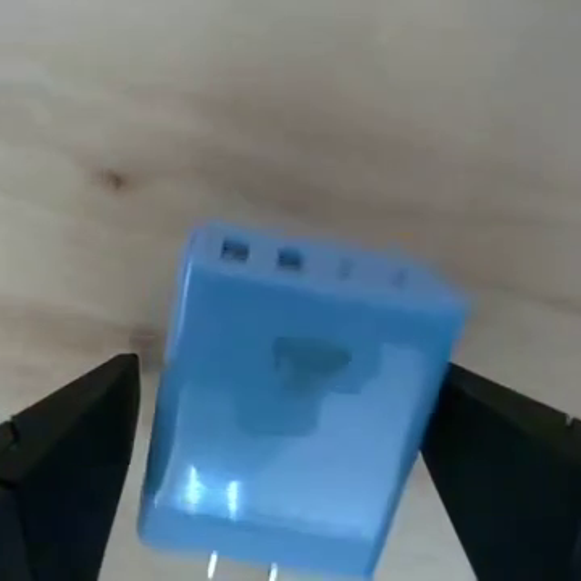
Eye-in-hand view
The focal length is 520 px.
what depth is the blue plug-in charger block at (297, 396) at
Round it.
Looks like 8 cm.
